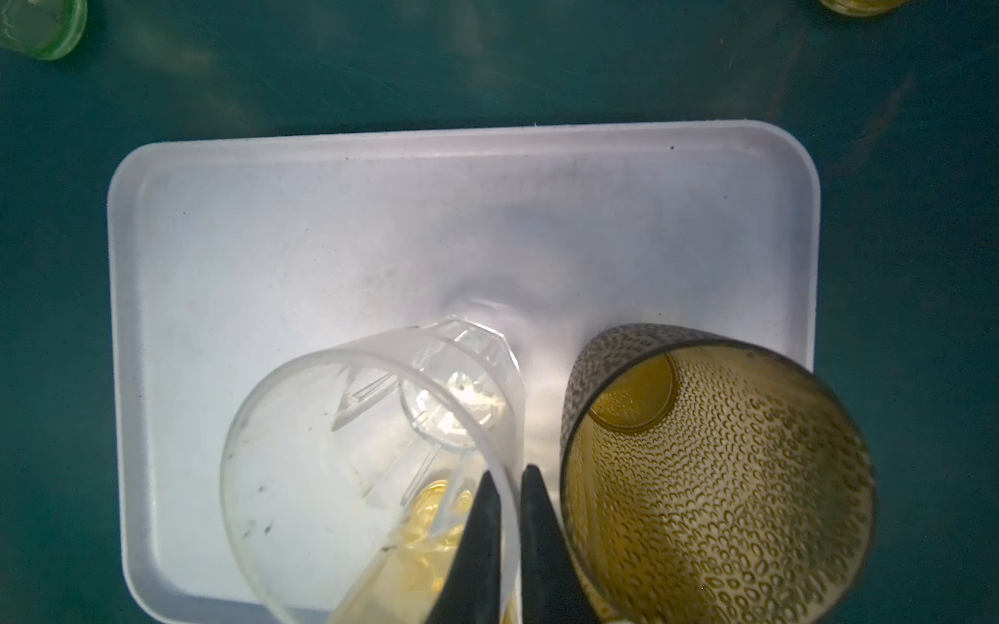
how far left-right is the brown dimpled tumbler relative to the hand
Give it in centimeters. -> For the brown dimpled tumbler: 8.8 cm right.
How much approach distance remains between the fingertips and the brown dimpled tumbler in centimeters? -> 7.4 cm along the approach axis.
